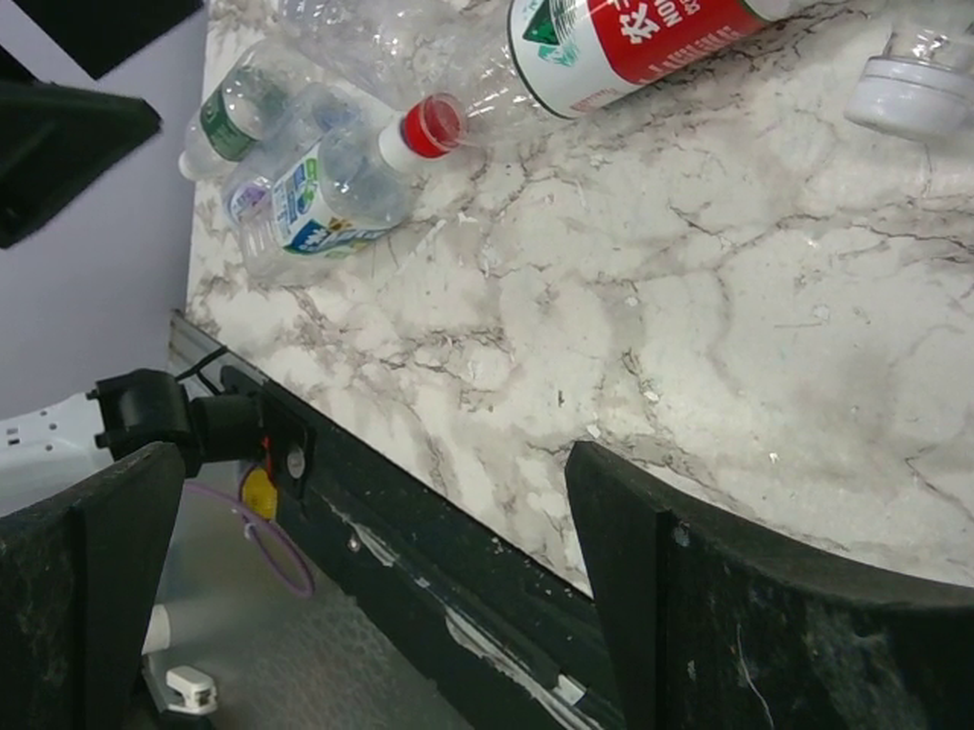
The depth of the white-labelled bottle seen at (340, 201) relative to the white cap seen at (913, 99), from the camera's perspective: farther.
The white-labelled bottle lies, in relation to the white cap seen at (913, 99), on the left side of it in the image.
